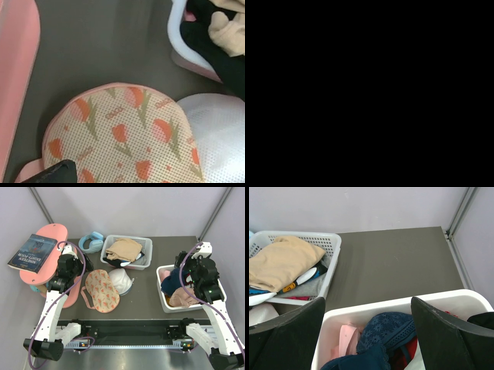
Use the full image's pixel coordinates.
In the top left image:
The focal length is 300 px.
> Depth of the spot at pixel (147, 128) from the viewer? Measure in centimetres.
35.5 cm
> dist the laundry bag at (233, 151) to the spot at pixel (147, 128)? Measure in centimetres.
11.4 cm
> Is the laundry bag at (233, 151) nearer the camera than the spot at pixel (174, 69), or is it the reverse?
The laundry bag at (233, 151)
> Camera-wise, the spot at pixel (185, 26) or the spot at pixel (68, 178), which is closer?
The spot at pixel (68, 178)
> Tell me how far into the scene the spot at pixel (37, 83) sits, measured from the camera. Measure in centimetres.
40.1 cm
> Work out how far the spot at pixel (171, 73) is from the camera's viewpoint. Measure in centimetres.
44.4 cm
